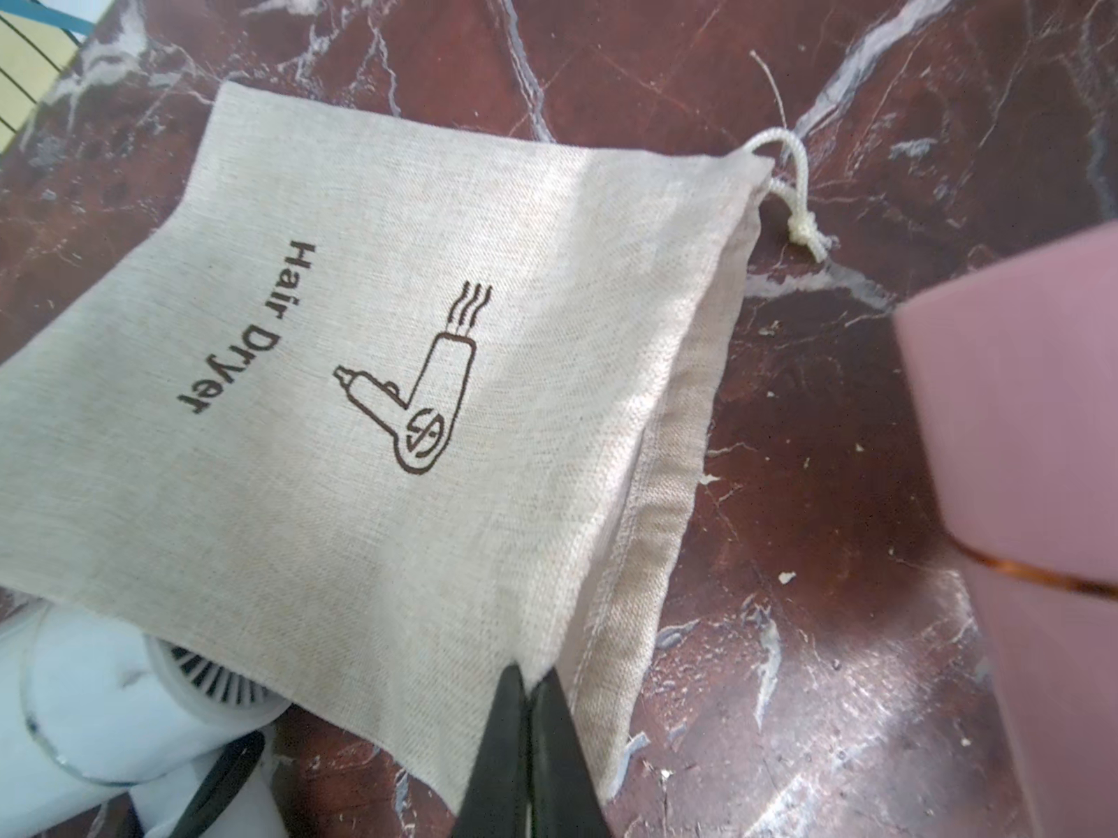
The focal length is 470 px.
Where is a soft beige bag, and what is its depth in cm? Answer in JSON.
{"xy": [293, 363], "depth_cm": 18.8}
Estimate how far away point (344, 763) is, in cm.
17.8
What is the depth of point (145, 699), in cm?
12.3
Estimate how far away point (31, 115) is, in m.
0.245
